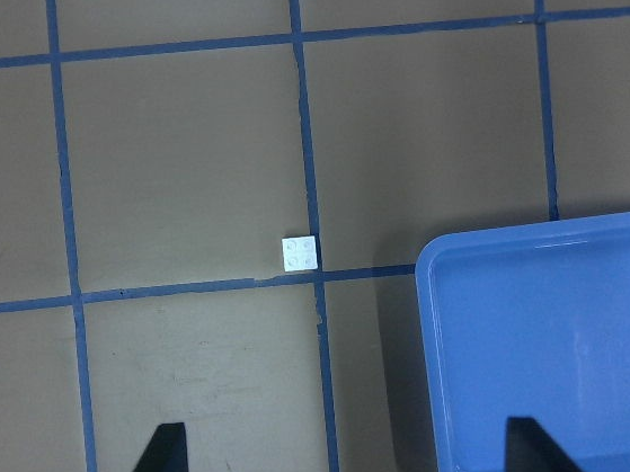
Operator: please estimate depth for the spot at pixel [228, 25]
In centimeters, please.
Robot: 52.2 centimeters
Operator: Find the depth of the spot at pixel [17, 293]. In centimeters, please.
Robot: 51.2 centimeters
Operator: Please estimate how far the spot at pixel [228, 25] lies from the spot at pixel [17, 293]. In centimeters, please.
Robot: 34.0 centimeters
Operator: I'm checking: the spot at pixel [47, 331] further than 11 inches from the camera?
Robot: yes
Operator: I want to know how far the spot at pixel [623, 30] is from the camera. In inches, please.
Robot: 21.1 inches
